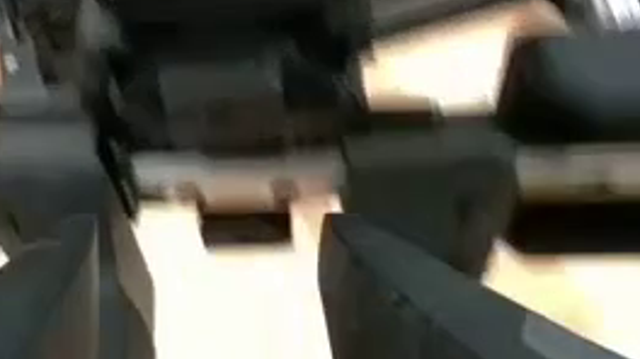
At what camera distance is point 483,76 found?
596 mm

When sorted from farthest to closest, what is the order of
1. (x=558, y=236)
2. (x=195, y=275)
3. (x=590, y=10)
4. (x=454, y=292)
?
(x=590, y=10) > (x=195, y=275) > (x=558, y=236) > (x=454, y=292)

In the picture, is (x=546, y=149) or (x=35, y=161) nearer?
(x=35, y=161)

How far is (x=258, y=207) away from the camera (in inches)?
6.93

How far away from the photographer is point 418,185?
0.146 m

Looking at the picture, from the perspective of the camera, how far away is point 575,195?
0.185m

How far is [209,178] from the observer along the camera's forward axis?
0.167 meters

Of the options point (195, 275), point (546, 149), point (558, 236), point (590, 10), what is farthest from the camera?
point (590, 10)

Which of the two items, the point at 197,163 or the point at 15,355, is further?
the point at 197,163

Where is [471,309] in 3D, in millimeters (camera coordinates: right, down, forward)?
(14, 12, 82)

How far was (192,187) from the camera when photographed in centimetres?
16.9

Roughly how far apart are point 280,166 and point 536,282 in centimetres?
31.5

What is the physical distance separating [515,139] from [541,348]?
3.85 inches

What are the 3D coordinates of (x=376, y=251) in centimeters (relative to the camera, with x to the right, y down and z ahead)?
(0.6, 0.8, 9.7)

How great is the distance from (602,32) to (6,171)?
0.113 metres

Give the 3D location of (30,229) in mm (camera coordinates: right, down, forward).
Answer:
(-56, 10, 146)

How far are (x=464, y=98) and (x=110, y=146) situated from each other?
455 millimetres

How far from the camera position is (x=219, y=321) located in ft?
1.447

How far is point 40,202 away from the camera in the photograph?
0.470 ft

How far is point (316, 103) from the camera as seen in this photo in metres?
0.161

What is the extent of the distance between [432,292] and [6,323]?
4.3 centimetres

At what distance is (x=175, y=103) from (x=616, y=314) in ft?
1.101

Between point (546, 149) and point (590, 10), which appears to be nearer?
point (546, 149)
